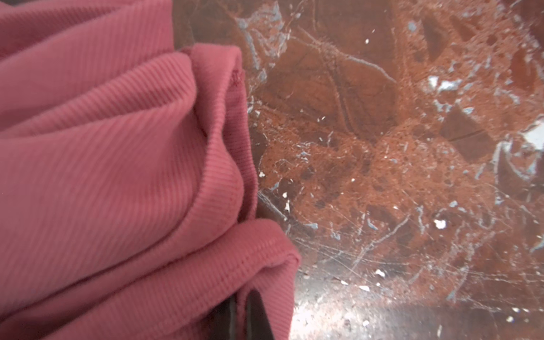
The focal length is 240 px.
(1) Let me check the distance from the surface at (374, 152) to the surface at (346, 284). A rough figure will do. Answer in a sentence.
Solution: The estimated distance from the surface at (346, 284) to the surface at (374, 152) is 7 centimetres.
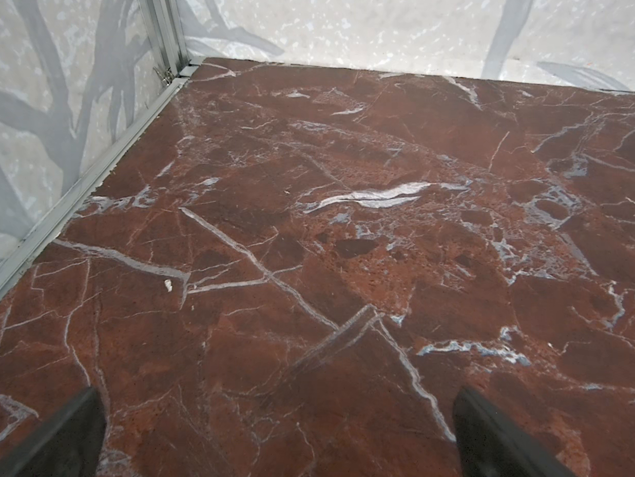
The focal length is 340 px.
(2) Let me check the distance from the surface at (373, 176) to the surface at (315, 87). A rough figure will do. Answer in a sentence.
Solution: The estimated distance from the surface at (315, 87) to the surface at (373, 176) is 14 centimetres.
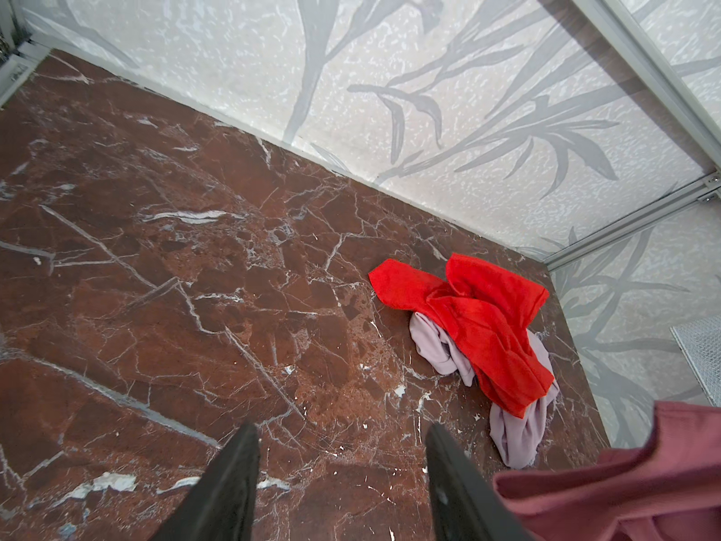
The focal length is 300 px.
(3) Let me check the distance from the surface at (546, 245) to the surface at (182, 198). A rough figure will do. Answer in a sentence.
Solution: The estimated distance from the surface at (182, 198) to the surface at (546, 245) is 90 centimetres.
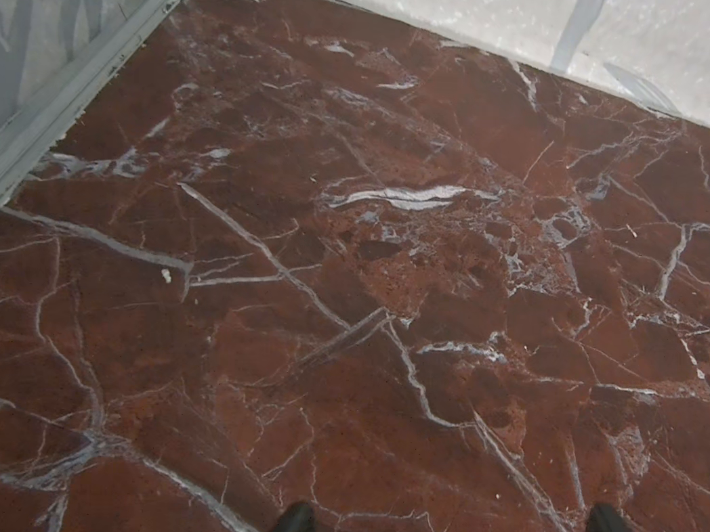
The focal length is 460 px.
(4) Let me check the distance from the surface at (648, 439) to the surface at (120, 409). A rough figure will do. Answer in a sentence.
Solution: The estimated distance from the surface at (120, 409) to the surface at (648, 439) is 29 centimetres.
